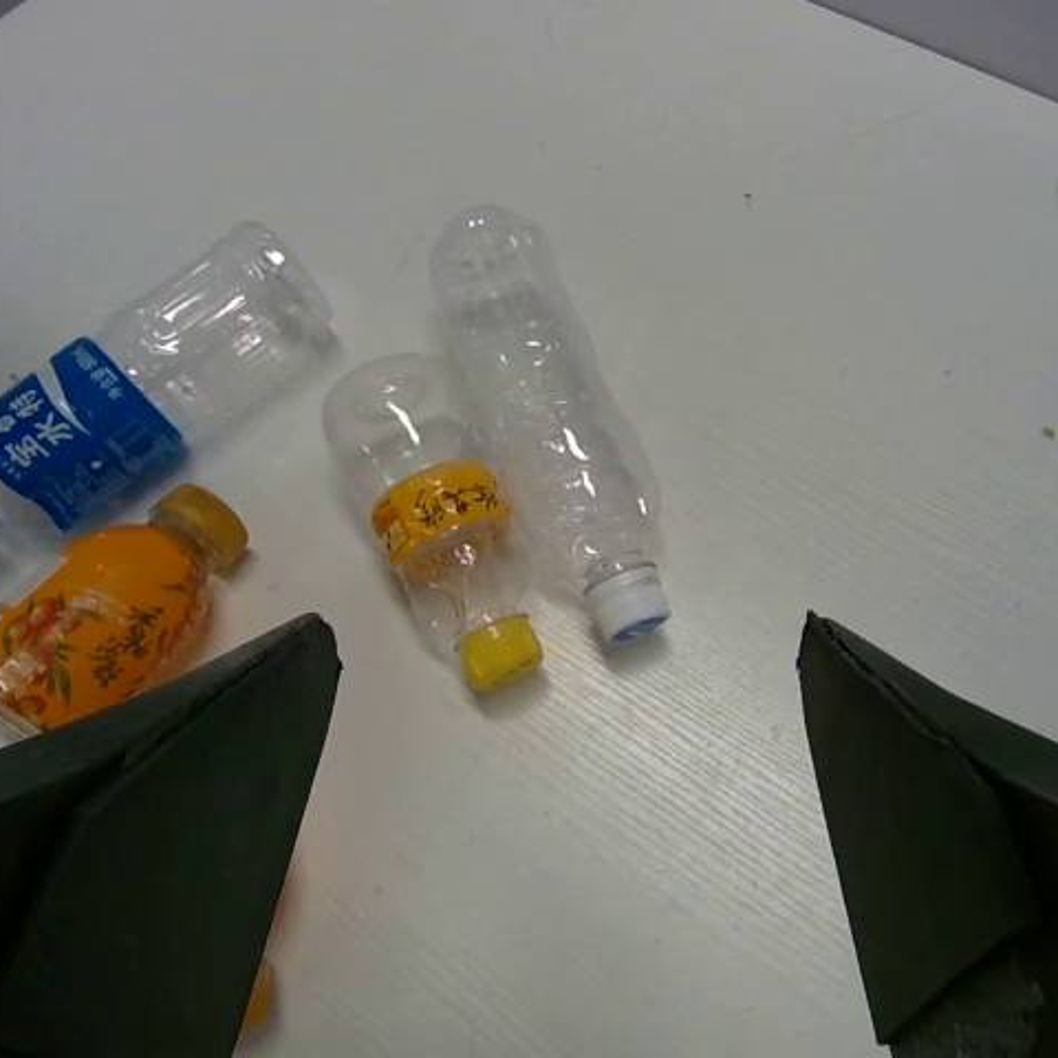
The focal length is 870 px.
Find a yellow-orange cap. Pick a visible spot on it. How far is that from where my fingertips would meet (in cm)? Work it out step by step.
Where the fingertips would meet: pixel (565, 638), depth ≈ 14.9 cm
Yellow-orange cap: pixel (501, 651), depth ≈ 34.8 cm
Ahead = object depth - fingertip depth = 34.8 - 14.9 = 19.9 cm
Right of the fingertips ≈ -3.4 cm
Down from the fingertips ≈ 2.7 cm
Total distance = √(ahead² + right² + down²) = √(19.9² + (-3.4)² + 2.7²) = 20.4 cm
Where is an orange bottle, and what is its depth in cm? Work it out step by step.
Position in the image: (56, 655)
Edges: (62, 562), (153, 672)
Span in the image = √((153 - 62)² + (672 - 562)²) = 143 px
Real span ≈ 5.5 cm
Depth = focal length · real span / span in the image = 870 · 5.5 / 143 = 33.5 cm
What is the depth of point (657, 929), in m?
0.33
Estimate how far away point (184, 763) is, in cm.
9.7
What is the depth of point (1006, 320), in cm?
44.2
